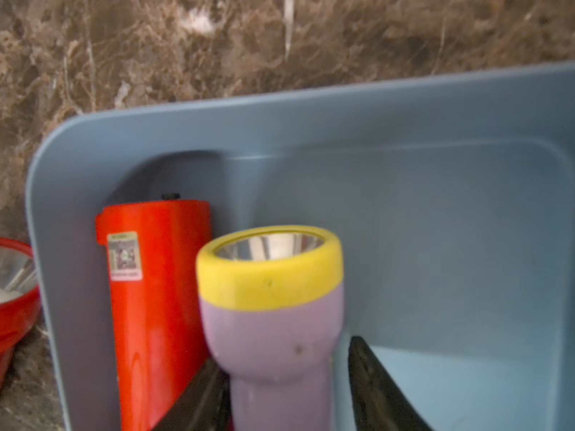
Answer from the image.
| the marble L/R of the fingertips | Left. |
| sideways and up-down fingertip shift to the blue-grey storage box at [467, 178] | Right by 0.06 metres, up by 0.06 metres. |
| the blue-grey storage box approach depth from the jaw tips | 0.02 metres. |
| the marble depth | 0.11 metres. |
